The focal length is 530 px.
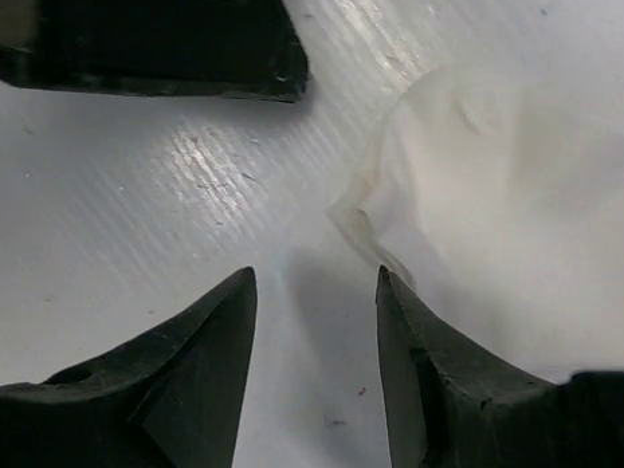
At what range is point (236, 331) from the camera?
12.4 centimetres

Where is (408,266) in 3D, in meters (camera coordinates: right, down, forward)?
(0.031, 0.010, 0.170)

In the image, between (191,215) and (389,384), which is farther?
(191,215)

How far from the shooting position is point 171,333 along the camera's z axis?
99 millimetres

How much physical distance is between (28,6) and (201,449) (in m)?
0.079

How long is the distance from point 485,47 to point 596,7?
0.035 metres

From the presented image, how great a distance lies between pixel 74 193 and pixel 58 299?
0.038 metres

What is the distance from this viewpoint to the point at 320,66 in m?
0.167

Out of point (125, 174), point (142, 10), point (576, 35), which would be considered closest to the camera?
point (142, 10)

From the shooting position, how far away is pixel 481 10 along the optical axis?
15.8 cm

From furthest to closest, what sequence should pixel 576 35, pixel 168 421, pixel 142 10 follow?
pixel 576 35 → pixel 142 10 → pixel 168 421

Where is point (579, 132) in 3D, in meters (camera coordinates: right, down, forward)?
(0.083, -0.031, 0.158)

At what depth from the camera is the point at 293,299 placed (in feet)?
0.580

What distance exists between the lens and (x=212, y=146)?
0.175 meters

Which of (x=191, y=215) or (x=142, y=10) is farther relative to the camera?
(x=191, y=215)

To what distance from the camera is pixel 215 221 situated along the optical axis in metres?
0.177

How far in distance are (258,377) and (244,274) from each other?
5.4 centimetres

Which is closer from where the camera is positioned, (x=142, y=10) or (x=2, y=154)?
(x=142, y=10)

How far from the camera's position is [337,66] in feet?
0.545

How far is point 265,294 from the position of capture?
0.178m

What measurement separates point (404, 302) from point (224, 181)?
84 mm

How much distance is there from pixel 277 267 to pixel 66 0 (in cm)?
10.6

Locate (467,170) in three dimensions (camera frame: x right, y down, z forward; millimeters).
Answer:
(49, -20, 164)
